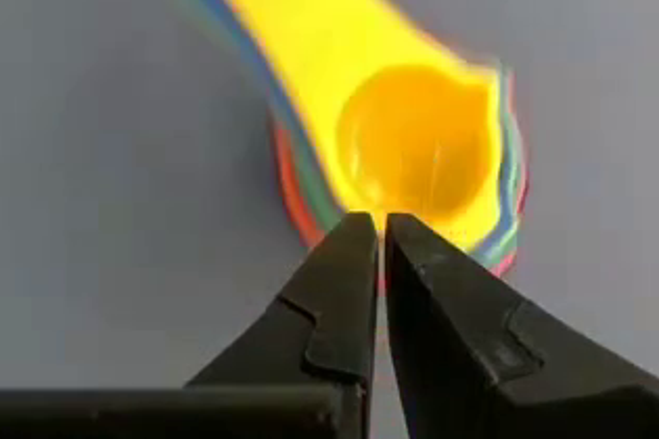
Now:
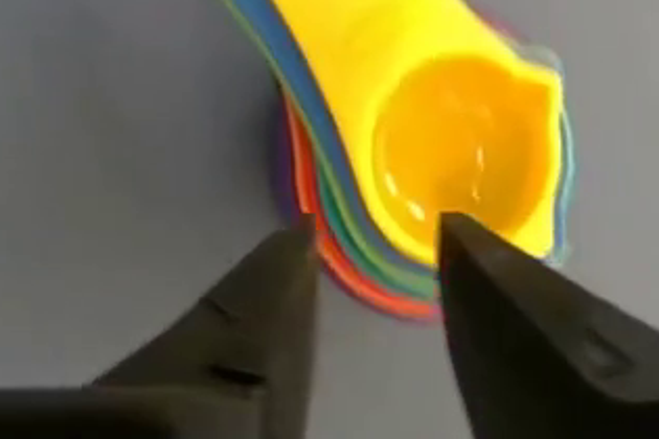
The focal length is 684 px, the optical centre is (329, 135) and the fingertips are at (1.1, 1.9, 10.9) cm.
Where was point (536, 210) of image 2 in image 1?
[482, 188]
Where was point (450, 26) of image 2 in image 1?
[399, 44]
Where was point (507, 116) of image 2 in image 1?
[453, 113]
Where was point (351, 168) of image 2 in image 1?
[319, 158]
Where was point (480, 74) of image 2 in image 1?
[427, 81]
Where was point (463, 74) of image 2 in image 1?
[412, 81]
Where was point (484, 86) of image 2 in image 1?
[431, 91]
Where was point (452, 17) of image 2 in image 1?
[400, 37]
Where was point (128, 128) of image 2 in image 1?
[160, 161]
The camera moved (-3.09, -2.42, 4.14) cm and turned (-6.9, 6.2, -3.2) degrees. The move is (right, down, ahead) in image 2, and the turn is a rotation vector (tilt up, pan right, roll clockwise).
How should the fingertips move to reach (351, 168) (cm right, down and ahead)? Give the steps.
In image 1: (319, 158)
Lens distortion: small
With the camera's turn undone = (319, 158) rotated by (6.9, -6.2, 3.2) degrees = (245, 73)
Shift in x = 245 - 351 = -106 px
Pixels from centre = 245 - 329 = -84 px
Depth = (focal length * move right - pixels from centre * move ahead) / shift = (684 * (-3.09) - (-84) * 4.14) / (-106) = (-2113.56 - (-347.76)) / (-106) = -1765.8 / (-106) = 16.7 cm
Right of the camera = (x - centre x) * depth / focal length = (351 - 329) * 16.7 / 684 = 0.5 cm
Down from the camera = (y - centre y) * depth / focal length = (168 - 135) * 16.7 / 684 = 0.8 cm
Offset = (right, down, depth) - fingertips = (0.5, 0.8, 16.7) - (1.1, 1.9, 10.9) = (-0.6, -1.1, 5.8) cm
Between the fingers? no
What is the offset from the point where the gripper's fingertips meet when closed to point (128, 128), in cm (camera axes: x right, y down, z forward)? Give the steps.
In image 1: (160, 161)
Lens distortion: small
With the camera's turn undone = (160, 161) rotated by (6.9, -6.2, 3.2) degrees = (79, 66)
Shift in y = 66 - 128 = -62 px
Pixels from centre = 66 - 135 = -69 px
Depth = (focal length * move down - pixels from centre * move ahead) / shift = (684 * (-2.42) - (-69) * 4.14) / (-62) = (-1655.28 - (-285.66)) / (-62) = -1369.62 / (-62) = 22.1 cm
Right of the camera = (x - centre x) * depth / focal length = (128 - 329) * 22.1 / 684 = -6.5 cm
Down from the camera = (y - centre y) * depth / focal length = (128 - 135) * 22.1 / 684 = -0.2 cm
Offset = (right, down, depth) - fingertips = (-6.5, -0.2, 22.1) - (1.1, 1.9, 10.9) = (-7.6, -2.1, 11.2) cm
Between the fingers? no
